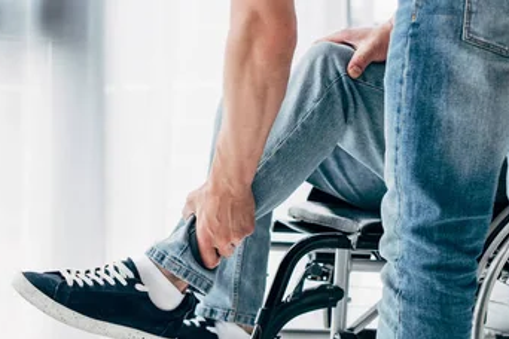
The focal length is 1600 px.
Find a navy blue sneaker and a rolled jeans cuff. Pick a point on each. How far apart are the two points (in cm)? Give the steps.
Navy blue sneaker: at (106, 304), depth ≈ 264.6 cm
Rolled jeans cuff: at (182, 260), depth ≈ 267.1 cm
Gap in the image plane ≈ 14.5 cm
Depth gap = 267.1 − 264.6 = 2.5 cm
Distance = √(gap in the image plane² + depth gap²) = √(14.5² + 2.5²) = 14.7 cm
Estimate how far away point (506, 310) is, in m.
3.030
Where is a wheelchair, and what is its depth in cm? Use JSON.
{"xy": [326, 290], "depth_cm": 279.2}
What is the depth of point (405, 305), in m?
2.339
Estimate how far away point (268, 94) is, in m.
2.574
